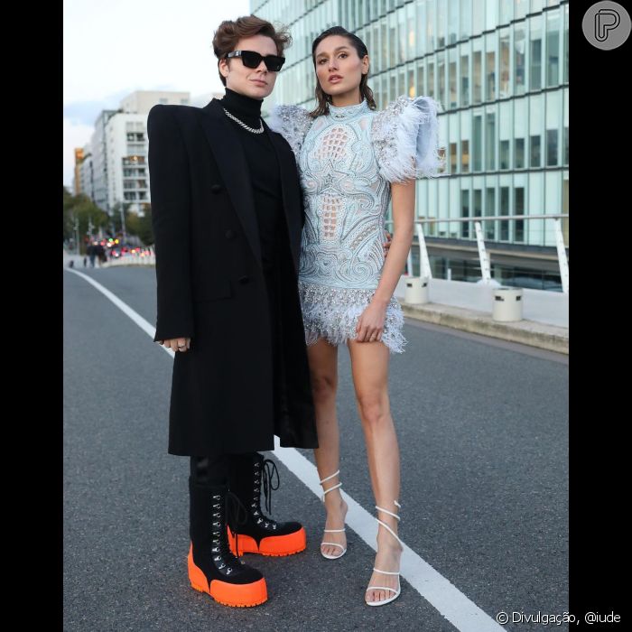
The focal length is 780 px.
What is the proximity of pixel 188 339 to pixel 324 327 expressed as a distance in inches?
23.8

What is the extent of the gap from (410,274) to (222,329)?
59.2 feet

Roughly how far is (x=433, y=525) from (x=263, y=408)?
1.15m

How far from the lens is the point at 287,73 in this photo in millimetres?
58594

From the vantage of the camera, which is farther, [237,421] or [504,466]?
[504,466]

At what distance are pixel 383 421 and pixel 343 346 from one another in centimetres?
575

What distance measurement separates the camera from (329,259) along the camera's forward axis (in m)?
3.21

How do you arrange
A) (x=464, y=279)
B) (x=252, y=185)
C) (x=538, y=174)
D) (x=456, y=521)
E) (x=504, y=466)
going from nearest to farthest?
(x=252, y=185)
(x=456, y=521)
(x=504, y=466)
(x=464, y=279)
(x=538, y=174)

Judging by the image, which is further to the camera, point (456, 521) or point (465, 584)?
point (456, 521)

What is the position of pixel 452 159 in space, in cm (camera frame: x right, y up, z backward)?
(715, 819, -4084)

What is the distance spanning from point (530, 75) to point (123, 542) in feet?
111

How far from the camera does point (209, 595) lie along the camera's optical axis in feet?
9.97

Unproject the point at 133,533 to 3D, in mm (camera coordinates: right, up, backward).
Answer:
(-858, -1018, -3664)

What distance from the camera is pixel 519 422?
5.48 metres

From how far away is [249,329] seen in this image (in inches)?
118

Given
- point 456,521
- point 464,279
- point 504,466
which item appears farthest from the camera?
point 464,279

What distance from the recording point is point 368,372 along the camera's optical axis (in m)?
3.18

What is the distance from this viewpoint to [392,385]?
680 cm

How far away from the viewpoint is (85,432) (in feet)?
18.4

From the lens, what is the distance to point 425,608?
9.33ft

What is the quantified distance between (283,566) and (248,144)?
1735 mm

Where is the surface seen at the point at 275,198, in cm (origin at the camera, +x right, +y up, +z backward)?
(-16, 46, -304)

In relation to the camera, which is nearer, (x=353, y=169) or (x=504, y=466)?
(x=353, y=169)
